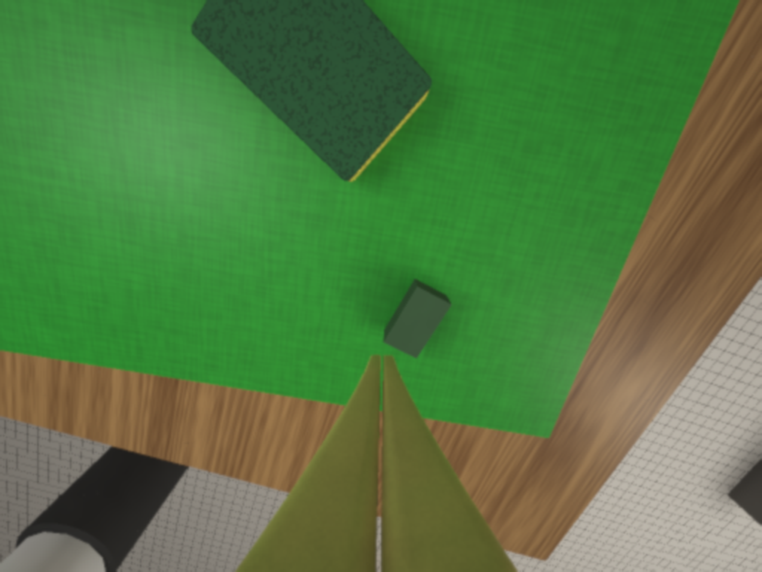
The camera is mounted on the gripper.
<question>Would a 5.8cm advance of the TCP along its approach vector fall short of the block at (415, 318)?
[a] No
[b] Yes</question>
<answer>b</answer>
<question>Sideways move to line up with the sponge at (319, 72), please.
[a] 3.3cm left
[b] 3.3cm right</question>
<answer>a</answer>
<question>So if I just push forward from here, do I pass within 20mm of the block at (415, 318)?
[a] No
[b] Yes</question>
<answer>a</answer>
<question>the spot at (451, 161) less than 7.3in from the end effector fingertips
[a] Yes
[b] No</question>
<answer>a</answer>
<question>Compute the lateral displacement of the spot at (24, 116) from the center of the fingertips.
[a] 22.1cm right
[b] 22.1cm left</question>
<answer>b</answer>
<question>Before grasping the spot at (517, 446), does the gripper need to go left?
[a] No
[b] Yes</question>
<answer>a</answer>
